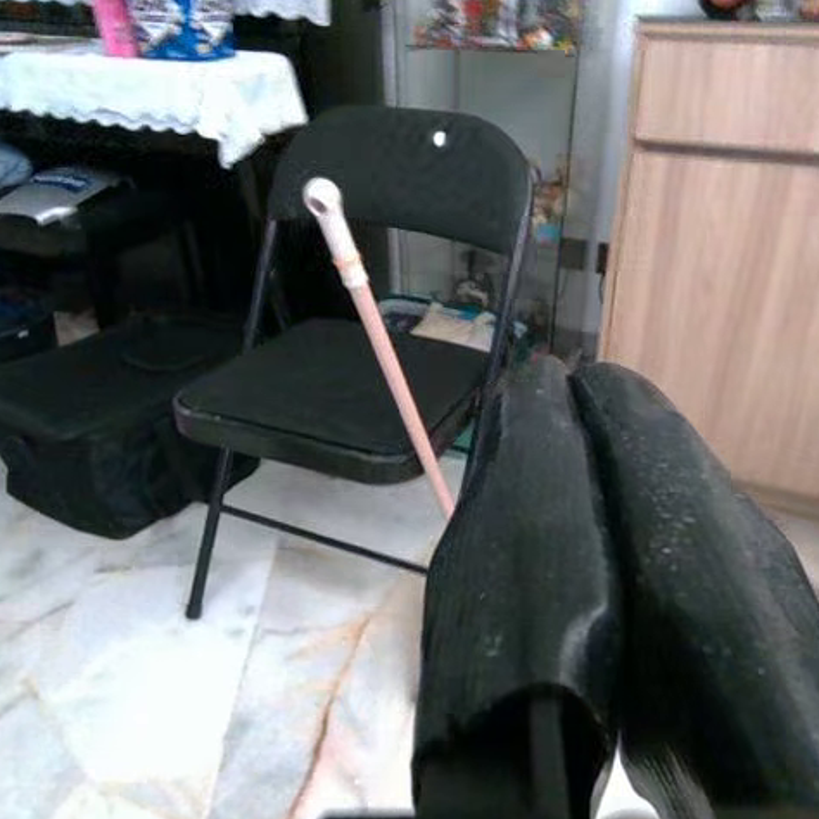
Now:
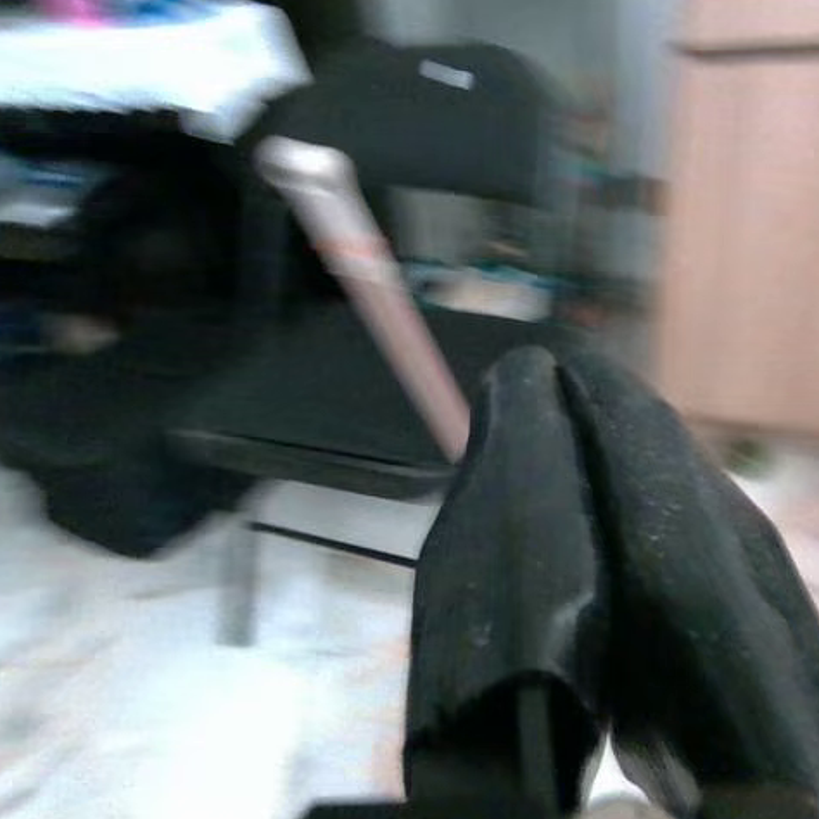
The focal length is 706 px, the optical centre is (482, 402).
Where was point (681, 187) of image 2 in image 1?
[624, 250]
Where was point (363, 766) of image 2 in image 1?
[295, 728]
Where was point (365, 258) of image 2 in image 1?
[352, 271]
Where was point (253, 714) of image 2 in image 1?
[197, 677]
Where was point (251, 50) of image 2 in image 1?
[258, 91]
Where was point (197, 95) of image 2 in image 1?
[207, 123]
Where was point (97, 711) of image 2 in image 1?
[50, 665]
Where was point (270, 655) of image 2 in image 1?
[215, 628]
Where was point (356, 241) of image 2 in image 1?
[347, 257]
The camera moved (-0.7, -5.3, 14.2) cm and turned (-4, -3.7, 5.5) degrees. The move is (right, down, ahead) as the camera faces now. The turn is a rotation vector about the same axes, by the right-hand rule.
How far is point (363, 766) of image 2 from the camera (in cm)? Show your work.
In image 1: (295, 728)
Lens distortion: small
With the camera's turn undone = (295, 728) rotated by (4, 3.7, -5.5) degrees = (376, 680)
Shift in y = 680 - 766 = -86 px
Pixels from centre = 680 - 402 = 278 px
Depth = (focal length * move down - pixels from centre * move ahead) / shift = (706 * (-5.3) - 278 * 14.2) / (-86) = (-3741.8 - 3947.6) / (-86) = -7689.4 / (-86) = 89.4 cm
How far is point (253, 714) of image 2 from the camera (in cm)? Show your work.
In image 1: (197, 677)
Lens distortion: small
With the camera's turn undone = (197, 677) rotated by (4, 3.7, -5.5) degrees = (279, 639)
Shift in y = 639 - 714 = -75 px
Pixels from centre = 639 - 402 = 237 px
Depth = (focal length * move down - pixels from centre * move ahead) / shift = (706 * (-5.3) - 237 * 14.2) / (-75) = (-3741.8 - 3365.4) / (-75) = -7107.2 / (-75) = 94.8 cm
